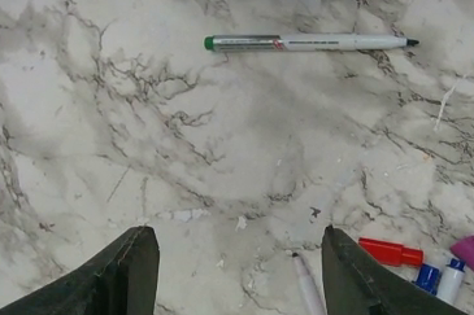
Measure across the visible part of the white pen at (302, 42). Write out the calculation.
Real size ≈ 13.5 cm
Endpoints: (204, 42), (418, 42)
Size in pixels = 418 − 204 = 214 px
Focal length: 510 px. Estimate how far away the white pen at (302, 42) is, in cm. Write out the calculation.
Depth = focal length × real size ÷ size in pixels = 510 × 13.5 ÷ 214 = 32.2 cm
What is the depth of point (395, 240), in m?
0.279
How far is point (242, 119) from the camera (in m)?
0.325
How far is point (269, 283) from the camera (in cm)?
30.0
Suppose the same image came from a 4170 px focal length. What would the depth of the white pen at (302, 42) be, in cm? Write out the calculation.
Depth = focal length × real size ÷ size in pixels = 4170 × 13.5 ÷ 214 = 263.1 cm
